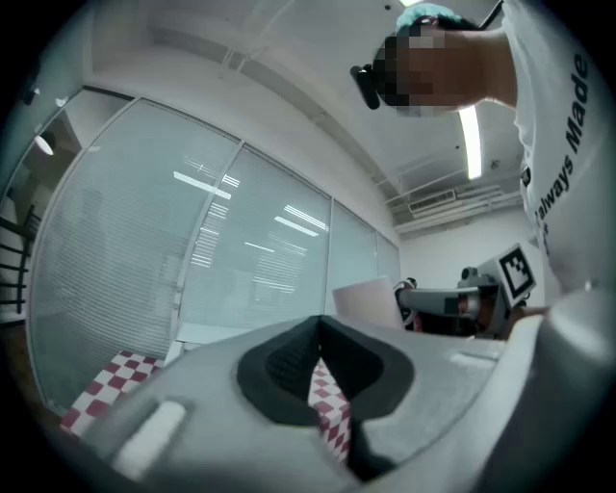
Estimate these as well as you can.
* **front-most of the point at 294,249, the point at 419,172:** the point at 294,249
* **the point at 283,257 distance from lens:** 1.17 m
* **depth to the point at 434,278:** 2.33 m
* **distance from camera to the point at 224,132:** 0.96 m
